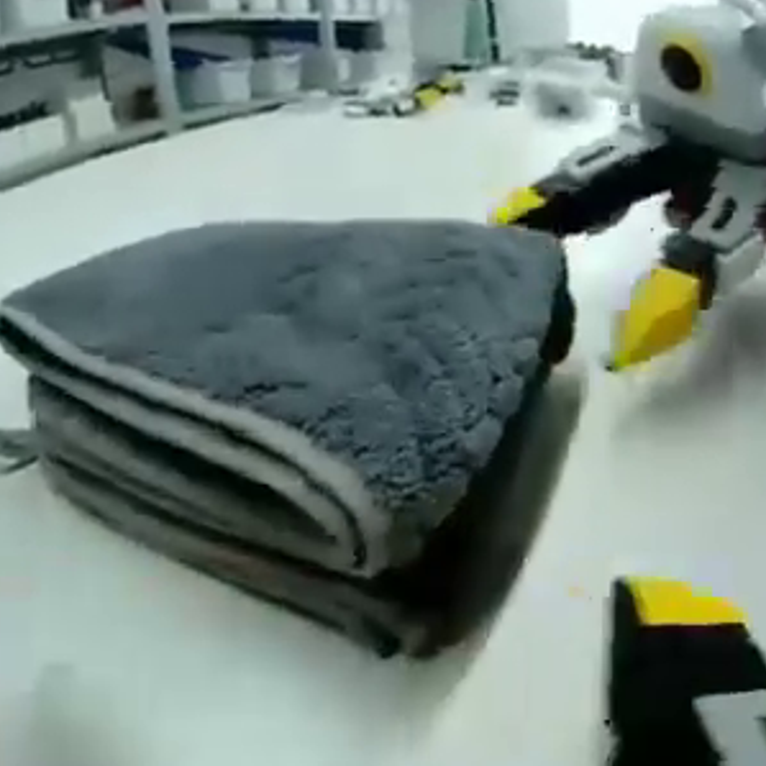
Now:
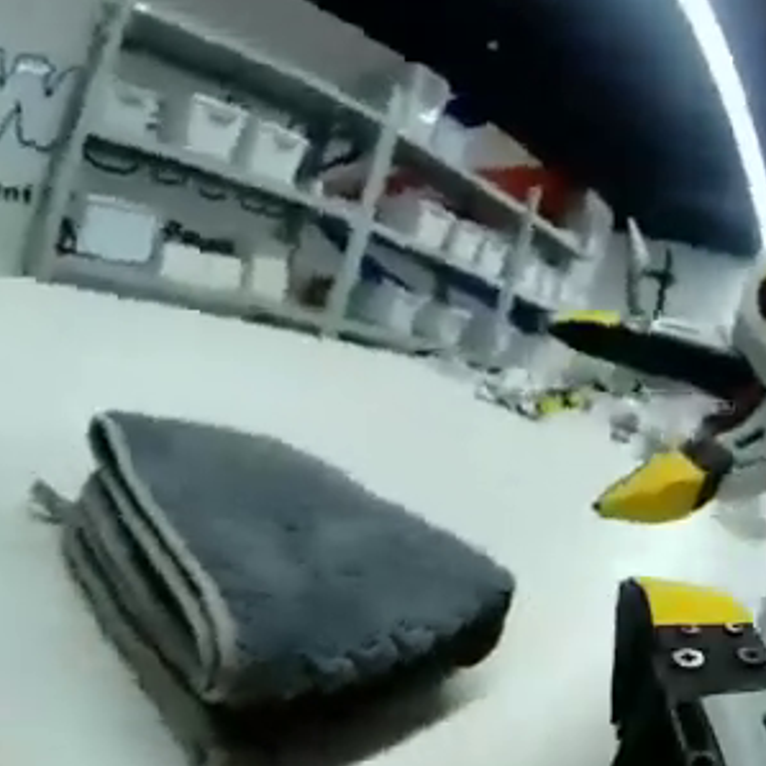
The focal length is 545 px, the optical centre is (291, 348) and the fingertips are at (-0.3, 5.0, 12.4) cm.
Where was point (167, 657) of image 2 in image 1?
[264, 545]
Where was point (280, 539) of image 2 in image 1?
[287, 324]
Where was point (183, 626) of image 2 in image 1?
[260, 496]
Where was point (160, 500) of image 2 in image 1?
[127, 361]
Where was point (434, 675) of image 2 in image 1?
[542, 382]
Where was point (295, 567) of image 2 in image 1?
[342, 345]
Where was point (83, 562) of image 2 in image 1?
[82, 488]
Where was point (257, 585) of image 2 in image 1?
[313, 391]
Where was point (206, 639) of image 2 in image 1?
[310, 496]
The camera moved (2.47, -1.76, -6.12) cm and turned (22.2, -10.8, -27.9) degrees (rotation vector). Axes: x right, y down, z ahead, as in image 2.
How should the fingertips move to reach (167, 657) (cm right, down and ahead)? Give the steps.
In image 1: (264, 545)
Lens distortion: too large to triangulate
Depth by eye ≈ 16.3 cm
Right of the camera ≈ -4.3 cm
Down from the camera ≈ 10.7 cm
Offset = (right, down, depth) - fingertips = (-4.3, 10.7, 16.3) - (-0.3, 5.0, 12.4) = (-4.0, 5.7, 3.9) cm
If I closed now, would that point be between the fingertips? no
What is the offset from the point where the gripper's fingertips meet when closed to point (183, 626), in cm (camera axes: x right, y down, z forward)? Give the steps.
In image 1: (260, 496)
Lens distortion: too large to triangulate
Depth by eye ≈ 16.4 cm
Right of the camera ≈ -3.6 cm
Down from the camera ≈ 9.4 cm
Offset = (right, down, depth) - fingertips = (-3.6, 9.4, 16.4) - (-0.3, 5.0, 12.4) = (-3.3, 4.4, 4.0) cm
If I closed now, would that point be between the fingertips? no
